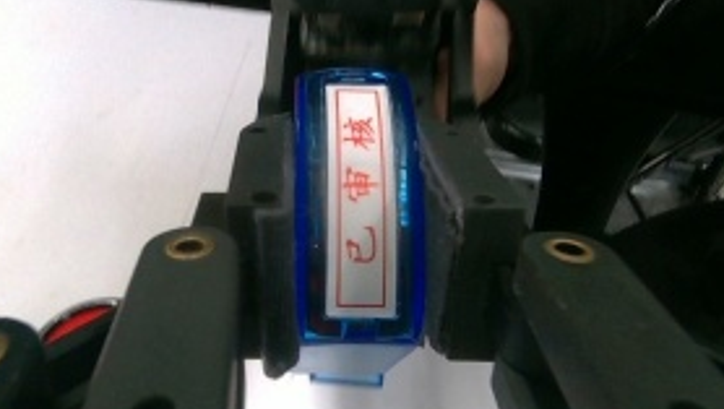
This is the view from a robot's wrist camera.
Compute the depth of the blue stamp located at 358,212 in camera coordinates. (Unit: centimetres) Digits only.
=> 10.0
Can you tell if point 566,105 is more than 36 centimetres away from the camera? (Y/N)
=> Y
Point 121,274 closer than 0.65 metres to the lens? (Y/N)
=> Y
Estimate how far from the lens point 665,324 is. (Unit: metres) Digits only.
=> 0.068
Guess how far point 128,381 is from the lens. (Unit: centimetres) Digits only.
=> 5.4
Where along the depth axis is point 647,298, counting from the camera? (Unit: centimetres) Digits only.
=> 7.2
